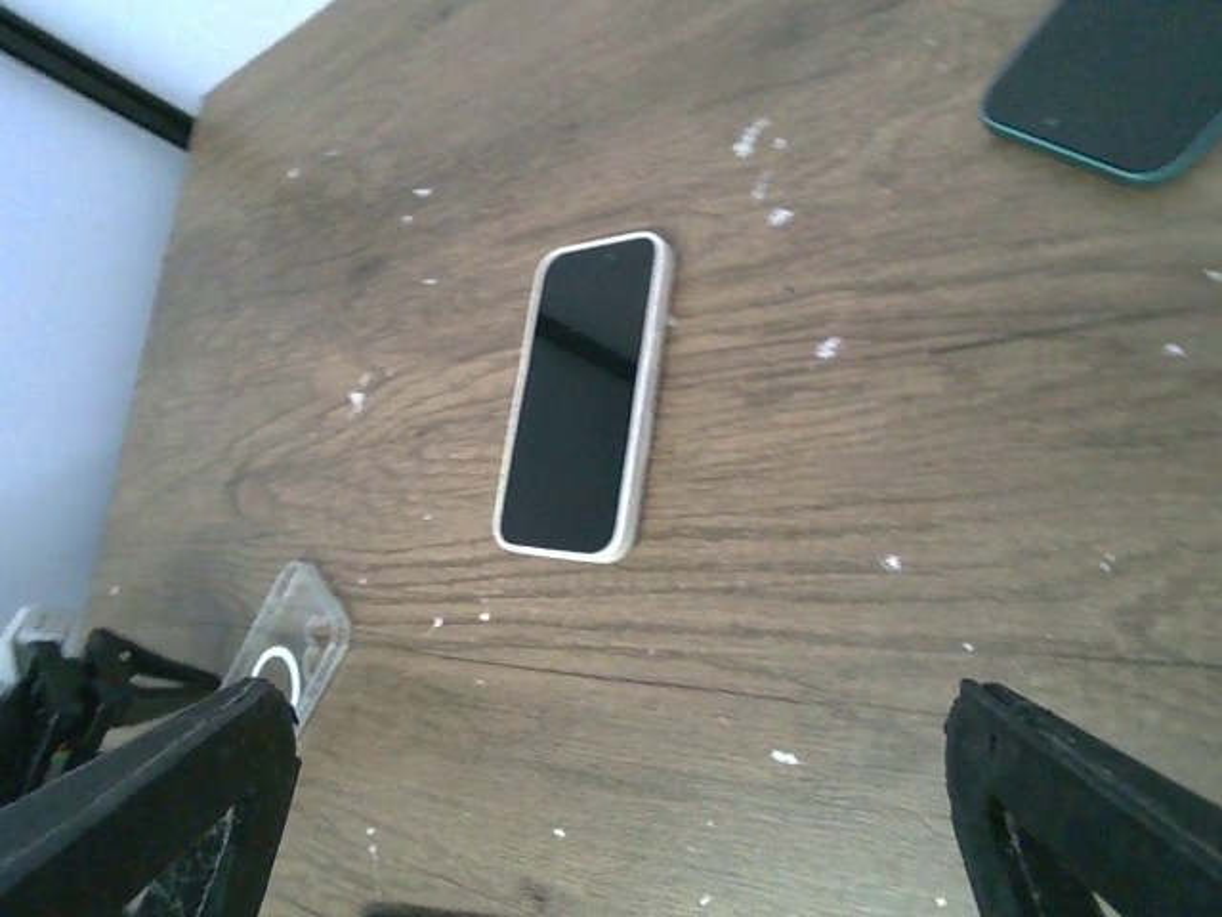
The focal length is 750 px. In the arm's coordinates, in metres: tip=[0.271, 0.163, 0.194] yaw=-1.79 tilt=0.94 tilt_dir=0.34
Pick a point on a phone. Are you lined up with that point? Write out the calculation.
Phone: at (569, 488)
Going straight down, the gripper lands at: (951, 713)
Error right in the image ≈ -0.144 m
Error up in the image ≈ 0.093 m
Image right, in the arm's axes = (cos(yaw), sin(yaw)) = (cos(-1.79), sin(-1.79)) = (-0.217, -0.976)
Image up, in the arm's axes = (-sin(yaw), cos(yaw)) = (0.976, -0.217)
Move = error right · image right + error up · image up = -0.144 · (-0.217, -0.976) + 0.093 · (0.976, -0.217) = (0.122, 0.120) m
New position = tip + move = (0.271, 0.163) + (0.122, 0.120) = (0.393, 0.283) m
Distance to move = √(0.122² + 0.120²) = 0.171 m
Lined up (within 0.02 m)? 0.171 ≥ 0.02, so no
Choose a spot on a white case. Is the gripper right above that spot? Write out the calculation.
White case: at (663, 256)
Going straight down, the gripper lands at: (951, 713)
Error right in the image ≈ -0.093 m
Error up in the image ≈ 0.191 m
Image right, in the arm's axes = (cos(yaw), sin(yaw)) = (cos(-1.79), sin(-1.79)) = (-0.217, -0.976)
Image up, in the arm's axes = (-sin(yaw), cos(yaw)) = (0.976, -0.217)
Move = error right · image right + error up · image up = -0.093 · (-0.217, -0.976) + 0.191 · (0.976, -0.217) = (0.207, 0.049) m
New position = tip + move = (0.271, 0.163) + (0.207, 0.049) = (0.478, 0.212) m
Distance to move = √(0.207² + 0.049²) = 0.213 m
Lined up (within 0.02 m)? 0.213 ≥ 0.02, so no
